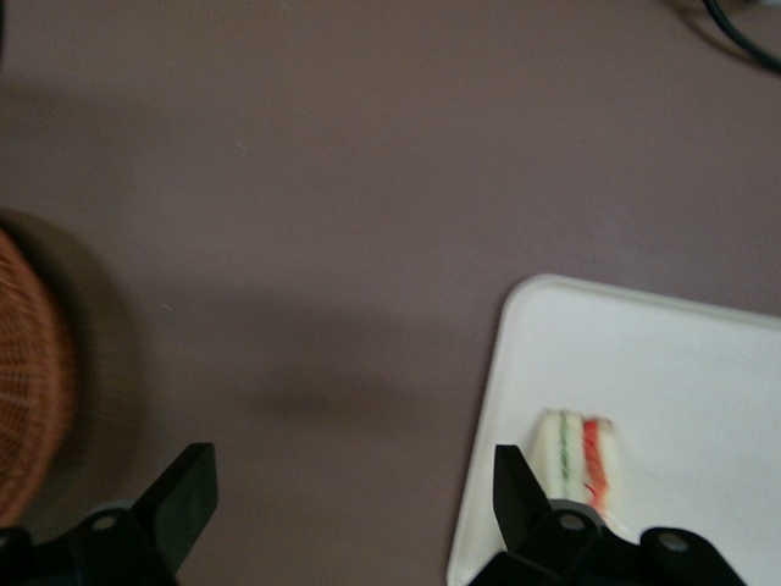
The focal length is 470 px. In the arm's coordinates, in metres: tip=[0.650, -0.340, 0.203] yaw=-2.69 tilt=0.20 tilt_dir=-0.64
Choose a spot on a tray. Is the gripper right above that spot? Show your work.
Tray: at (659, 366)
Going straight down, the gripper lands at: (400, 369)
Gap right in the image: about 0.190 m
Gap up in the image: about 0.002 m
Image right, in the arm's axes = (cos(yaw), sin(yaw)) = (cos(-2.69), sin(-2.69)) = (-0.900, -0.436)
Image up, in the arm's axes = (-sin(yaw), cos(yaw)) = (0.436, -0.900)
Move = gap right * image right + gap up * image up = 0.190 * (-0.900, -0.436) + 0.002 * (0.436, -0.900) = (-0.170, -0.085) m
Target = tip + move = (0.650, -0.340) + (-0.170, -0.085) = (0.480, -0.425) m
Length of the move = sqrt((-0.170)^2 + (-0.085)^2) = 0.190 m
Lined up (within 0.02 m)? 0.190 >= 0.02, so no
